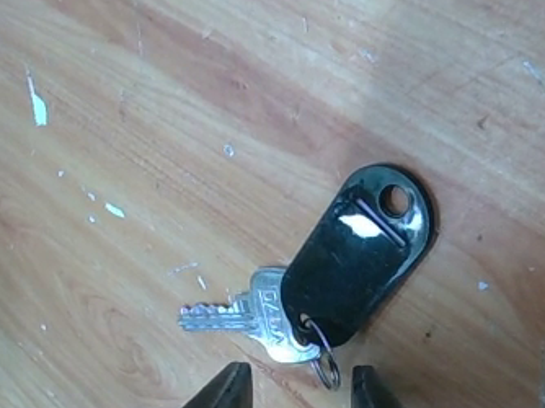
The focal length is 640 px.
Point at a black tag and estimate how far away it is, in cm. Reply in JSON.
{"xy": [374, 232], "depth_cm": 13.1}
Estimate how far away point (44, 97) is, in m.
0.190
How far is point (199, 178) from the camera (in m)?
0.162
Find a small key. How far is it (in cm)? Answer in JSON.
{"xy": [255, 314], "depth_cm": 16.5}
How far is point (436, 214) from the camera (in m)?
0.125
